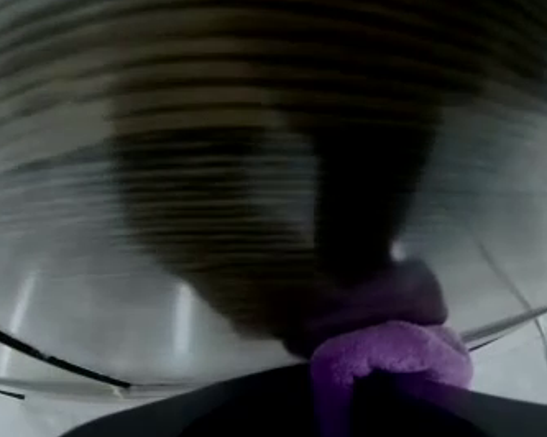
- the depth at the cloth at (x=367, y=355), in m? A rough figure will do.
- About 0.08 metres.
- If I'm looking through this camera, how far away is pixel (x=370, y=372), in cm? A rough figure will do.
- Looks like 8 centimetres.
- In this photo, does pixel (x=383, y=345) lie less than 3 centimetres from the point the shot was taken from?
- nope
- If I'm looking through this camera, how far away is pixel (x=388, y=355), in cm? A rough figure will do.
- 8 centimetres or so.
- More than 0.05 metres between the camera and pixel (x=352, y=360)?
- yep
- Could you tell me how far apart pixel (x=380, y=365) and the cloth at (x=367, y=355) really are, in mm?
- Roughly 7 millimetres in a straight line.
